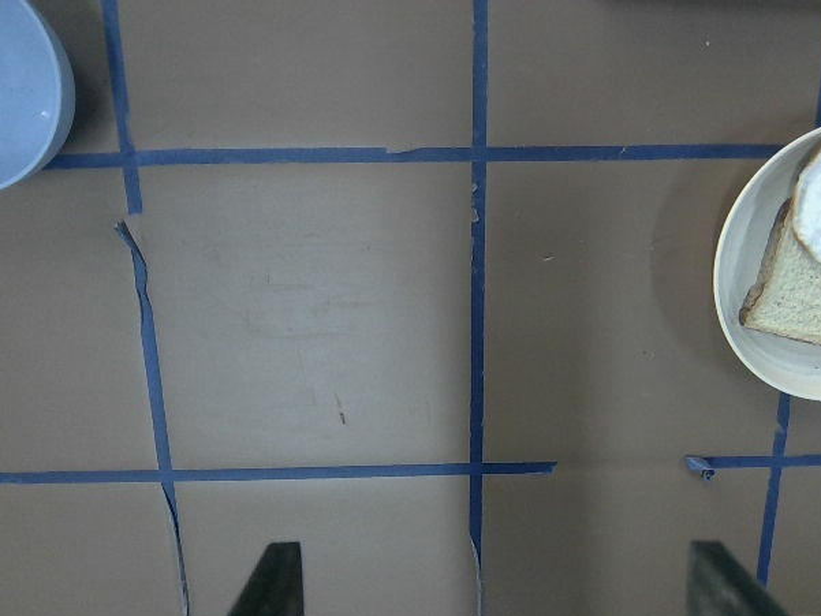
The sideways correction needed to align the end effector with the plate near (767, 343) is 0.23 metres right.
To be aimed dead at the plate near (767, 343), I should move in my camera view up.
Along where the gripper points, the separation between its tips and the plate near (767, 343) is 0.31 metres.
